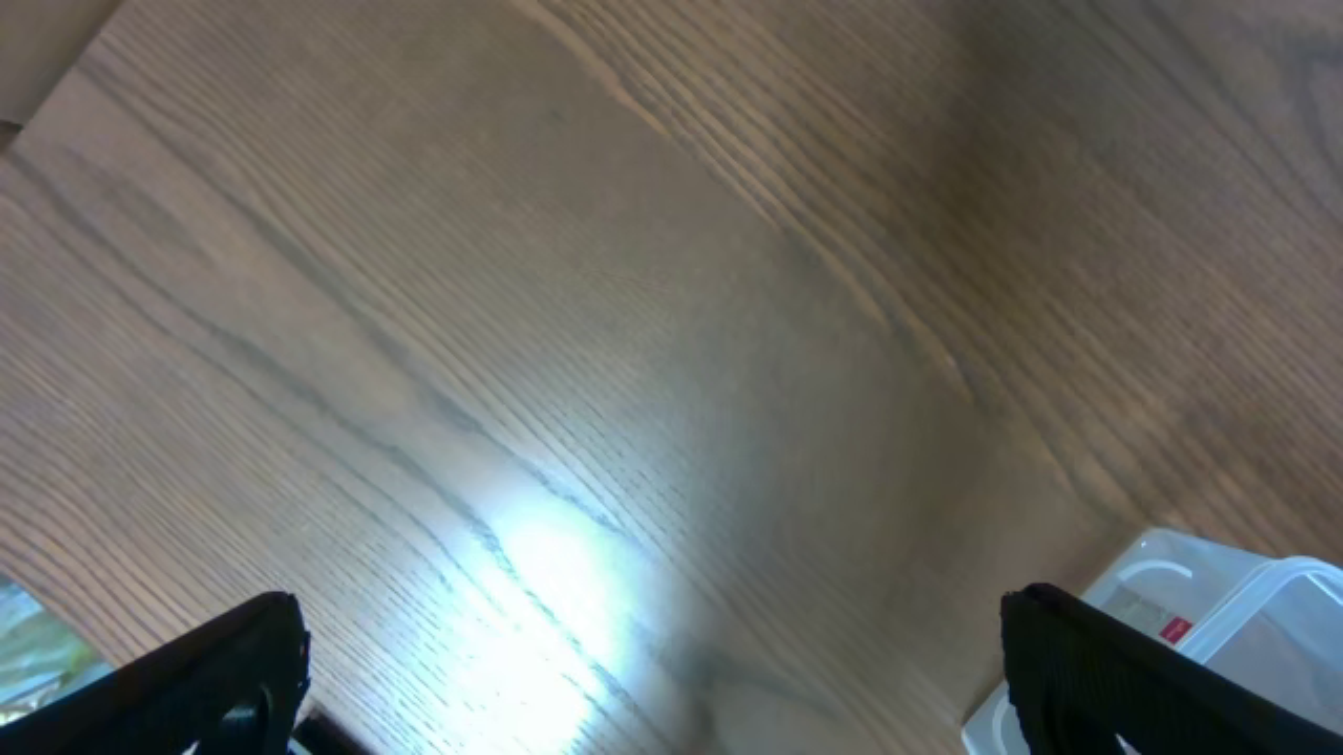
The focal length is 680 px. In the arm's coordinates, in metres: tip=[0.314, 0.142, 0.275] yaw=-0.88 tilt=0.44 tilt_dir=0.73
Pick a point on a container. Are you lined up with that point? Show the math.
Container: at (1239, 607)
Going straight down, the gripper lands at: (683, 431)
Offset right in the image: about 0.229 m
Offset up in the image: about -0.061 m
Image right, in the arm's axes = (cos(yaw), sin(yaw)) = (cos(-0.88), sin(-0.88)) = (0.637, -0.771)
Image up, in the arm's axes = (-sin(yaw), cos(yaw)) = (0.771, 0.637)
Move = offset right * image right + offset up * image up = 0.229 * (0.637, -0.771) + (-0.061) * (0.771, 0.637) = (0.099, -0.215) m
New position = tip + move = (0.314, 0.142) + (0.099, -0.215) = (0.413, -0.073) m
Distance to move = sqrt(0.099^2 + (-0.215)^2) = 0.237 m
Lined up (within 0.02 m)? 0.237 >= 0.02, so no
